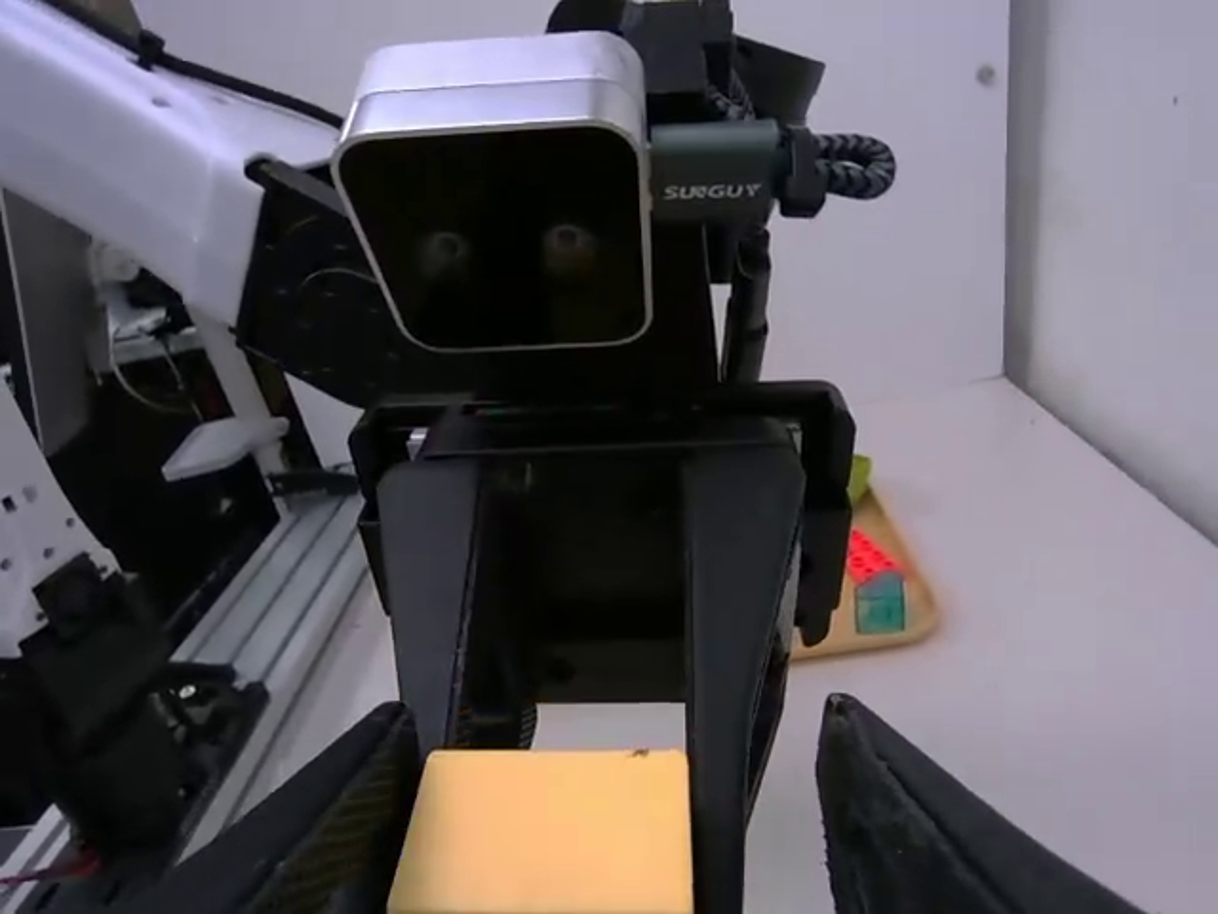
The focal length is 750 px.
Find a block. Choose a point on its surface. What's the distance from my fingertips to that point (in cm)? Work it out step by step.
Where the fingertips would meet: pixel (616, 739), depth ≈ 9.5 cm
Block: pixel (543, 829), depth ≈ 8.1 cm
Forward = object depth - fingertip depth = 8.1 - 9.5 = -1.4 cm
Right of the fingertips ≈ -0.8 cm
Down from the fingertips ≈ 0.5 cm
Distance = sqrt(forward^2 + right^2 + down^2) = sqrt((-1.4)^2 + (-0.8)^2 + 0.5^2) = 1.7 cm
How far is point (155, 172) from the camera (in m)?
0.206
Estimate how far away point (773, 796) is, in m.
0.417
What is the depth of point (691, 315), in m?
0.136
